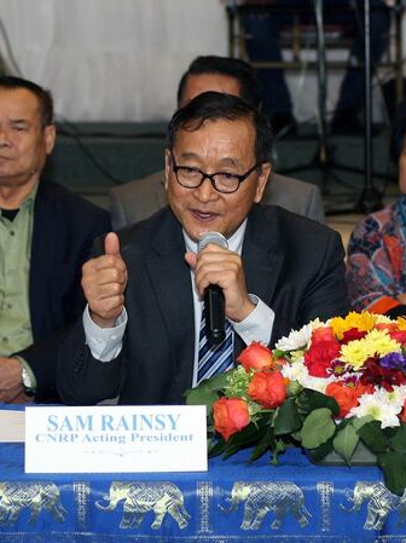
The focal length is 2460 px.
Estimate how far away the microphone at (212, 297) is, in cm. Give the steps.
Opposite edges: (212, 232), (212, 347)
Physical span parallel to the image plane ~ 21.2 cm
Span in pixels = 347 - 232 = 115 px
Distance = focal length * physical span / span in pixels = 2460 * 21.2 / 115 = 453.5 cm
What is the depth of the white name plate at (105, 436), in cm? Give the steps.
Opposite edges: (24, 439), (207, 439)
Physical span parallel to the image plane ~ 28.3 cm
Span in pixels = 207 - 24 = 183 px
Distance = focal length * physical span / span in pixels = 2460 * 28.3 / 183 = 380.4 cm
